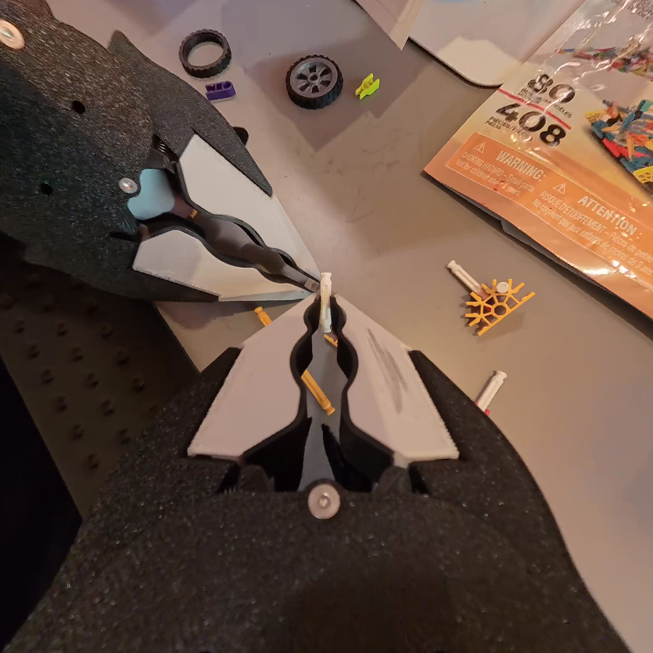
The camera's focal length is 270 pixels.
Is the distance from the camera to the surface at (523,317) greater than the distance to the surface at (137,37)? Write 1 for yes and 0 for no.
0
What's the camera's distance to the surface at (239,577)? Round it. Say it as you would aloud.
Four centimetres
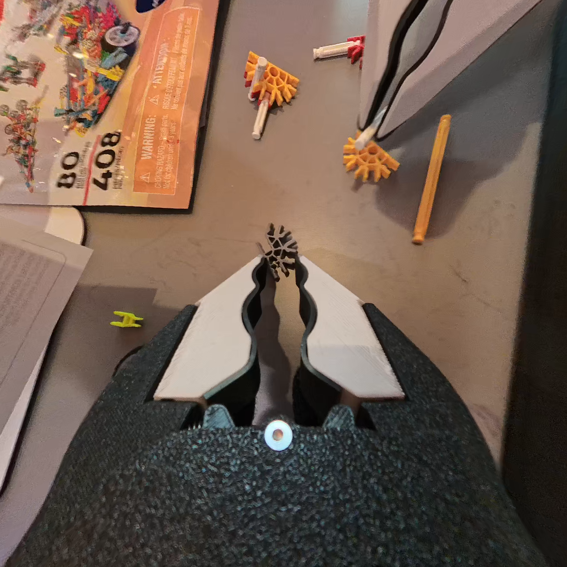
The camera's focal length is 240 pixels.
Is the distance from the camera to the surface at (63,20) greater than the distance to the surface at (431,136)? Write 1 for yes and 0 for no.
1
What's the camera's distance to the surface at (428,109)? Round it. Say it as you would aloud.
Sixteen centimetres
